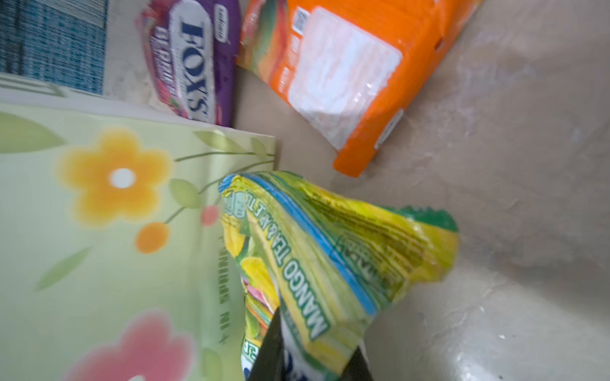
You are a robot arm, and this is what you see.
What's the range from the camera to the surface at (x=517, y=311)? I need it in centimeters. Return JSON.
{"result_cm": 11.2}
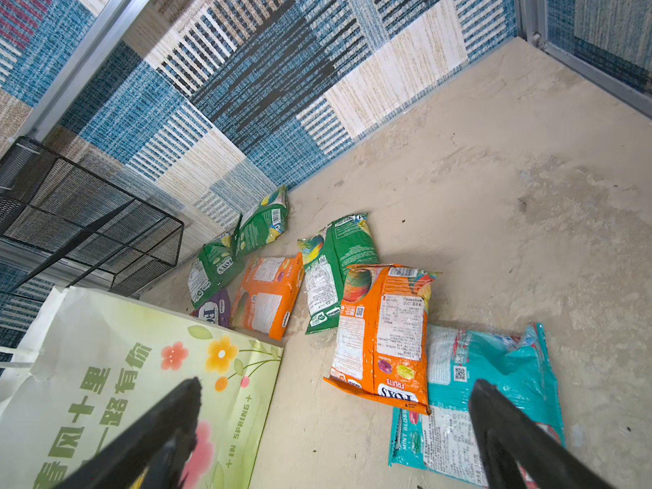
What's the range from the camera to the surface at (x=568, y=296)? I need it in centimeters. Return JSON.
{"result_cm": 25.9}
